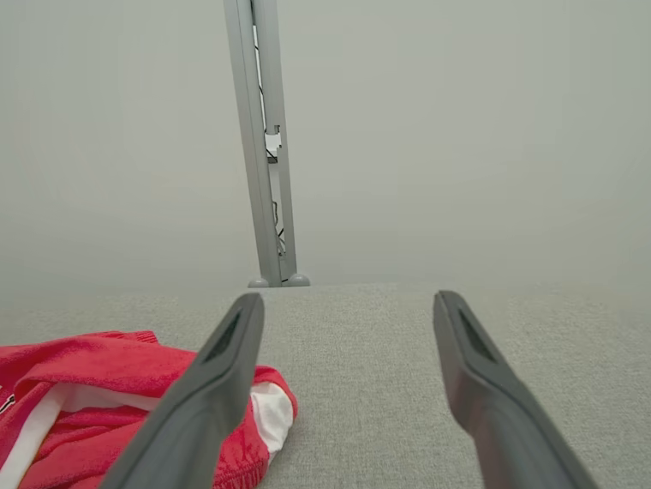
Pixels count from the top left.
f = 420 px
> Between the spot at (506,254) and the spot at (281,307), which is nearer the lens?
The spot at (281,307)
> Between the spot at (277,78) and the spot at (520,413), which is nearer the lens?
The spot at (520,413)
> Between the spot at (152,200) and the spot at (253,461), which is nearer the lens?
The spot at (253,461)
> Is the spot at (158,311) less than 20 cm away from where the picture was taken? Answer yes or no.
No
